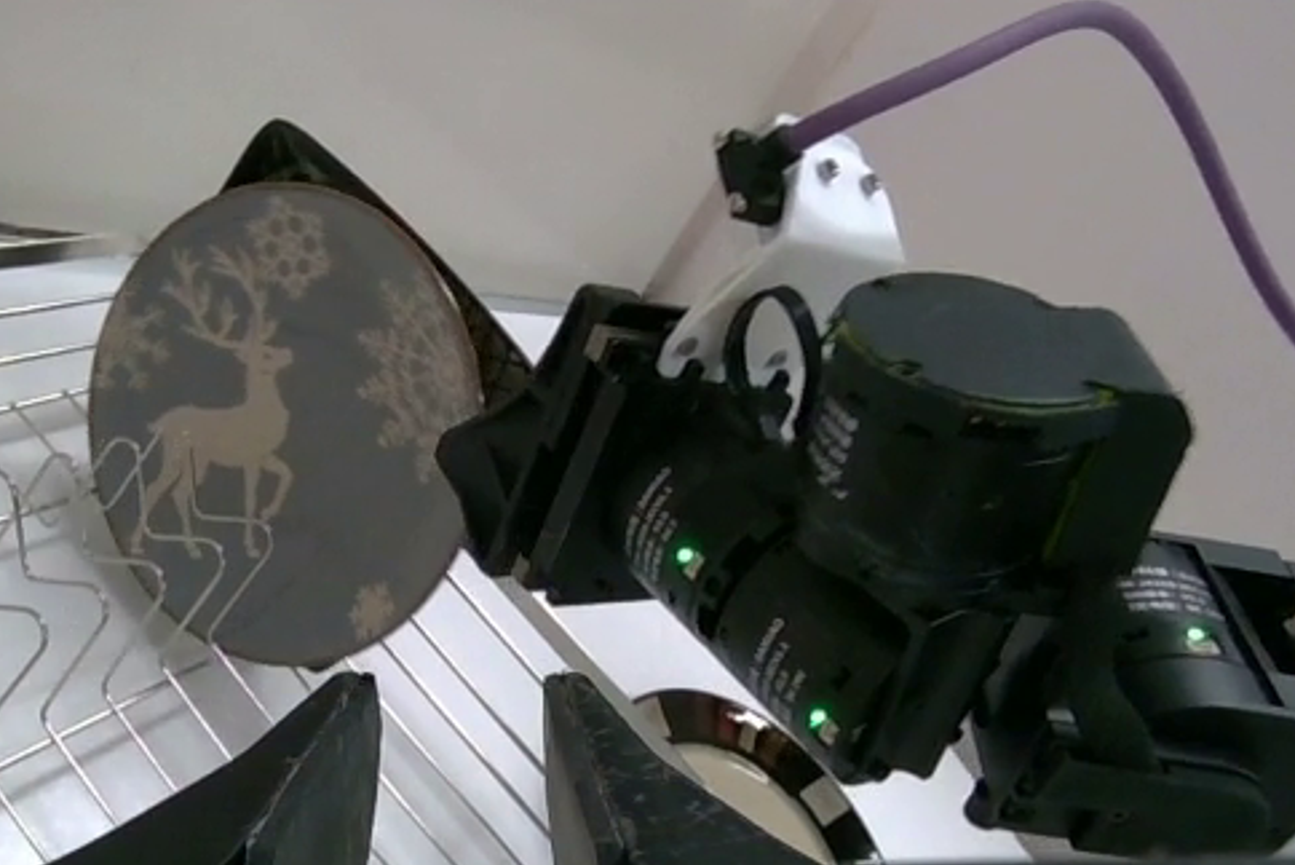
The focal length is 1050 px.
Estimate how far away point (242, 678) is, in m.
0.513
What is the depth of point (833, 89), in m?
0.881
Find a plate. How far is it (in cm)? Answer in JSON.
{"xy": [284, 370], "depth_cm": 46.2}
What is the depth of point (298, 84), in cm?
65.8
